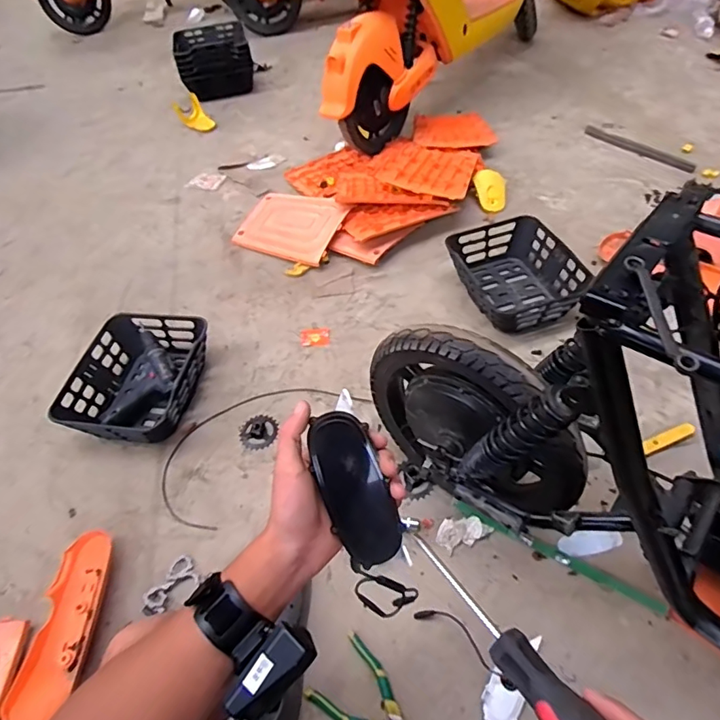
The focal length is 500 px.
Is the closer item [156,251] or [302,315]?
[302,315]

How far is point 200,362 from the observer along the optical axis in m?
1.188

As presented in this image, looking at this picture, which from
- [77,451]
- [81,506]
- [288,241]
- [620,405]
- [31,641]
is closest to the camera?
[620,405]

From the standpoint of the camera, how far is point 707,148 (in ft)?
5.453

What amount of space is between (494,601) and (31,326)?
1.369m

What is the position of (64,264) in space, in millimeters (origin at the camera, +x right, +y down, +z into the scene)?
(-907, -294, 1521)

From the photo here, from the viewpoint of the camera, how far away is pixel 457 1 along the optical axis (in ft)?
5.661

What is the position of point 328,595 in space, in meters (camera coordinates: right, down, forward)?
(-0.055, 0.416, 0.874)

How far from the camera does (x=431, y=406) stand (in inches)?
32.31

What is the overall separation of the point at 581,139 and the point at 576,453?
154.1 cm

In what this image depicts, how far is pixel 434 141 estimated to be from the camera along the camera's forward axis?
1.744 m

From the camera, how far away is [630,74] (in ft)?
6.850

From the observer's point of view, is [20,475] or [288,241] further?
[288,241]

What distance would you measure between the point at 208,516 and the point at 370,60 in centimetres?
137.9

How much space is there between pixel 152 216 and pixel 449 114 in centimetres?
117.1

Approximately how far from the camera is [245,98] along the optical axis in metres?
2.221

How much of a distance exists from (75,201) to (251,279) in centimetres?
78.8

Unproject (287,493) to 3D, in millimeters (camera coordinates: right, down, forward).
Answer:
(-57, 105, 390)

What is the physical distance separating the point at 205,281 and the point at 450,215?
758 millimetres

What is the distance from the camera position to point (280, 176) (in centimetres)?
177.1

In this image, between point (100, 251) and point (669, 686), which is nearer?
point (669, 686)

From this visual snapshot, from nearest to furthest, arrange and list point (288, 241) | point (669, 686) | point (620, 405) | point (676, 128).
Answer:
point (620, 405) → point (669, 686) → point (288, 241) → point (676, 128)

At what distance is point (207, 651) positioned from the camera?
1.207ft
